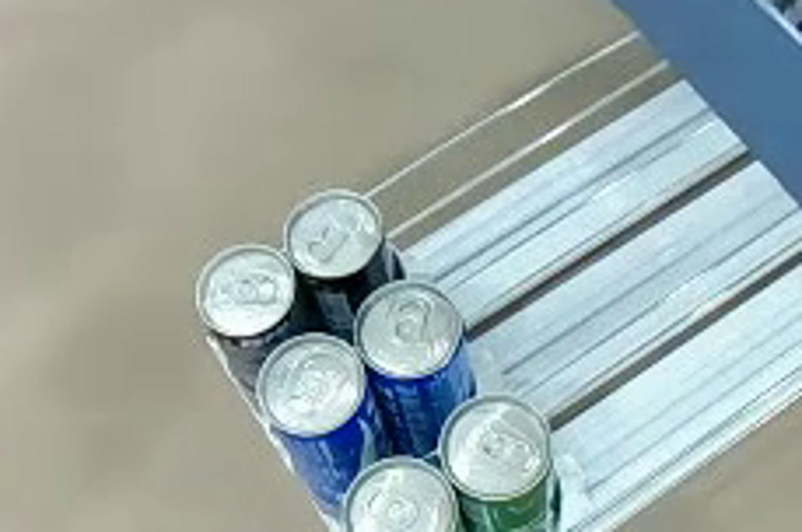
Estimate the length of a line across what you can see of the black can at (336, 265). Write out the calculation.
Real size ~ 4.6 cm
Edge pixels: (302, 280), (386, 244)
Size in pixels = sqrt((386 - 302)**2 + (280 - 244)**2) = 91 px
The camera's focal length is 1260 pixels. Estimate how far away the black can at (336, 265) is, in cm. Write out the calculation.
Depth = focal length * real size / size in pixels = 1260 * 4.6 / 91 = 63.7 cm
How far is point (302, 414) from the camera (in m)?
0.572
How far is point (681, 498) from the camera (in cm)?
70.2
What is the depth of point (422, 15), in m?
0.850
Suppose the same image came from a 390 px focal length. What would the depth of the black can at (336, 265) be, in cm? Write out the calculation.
Depth = focal length * real size / size in pixels = 390 * 4.6 / 91 = 19.7 cm
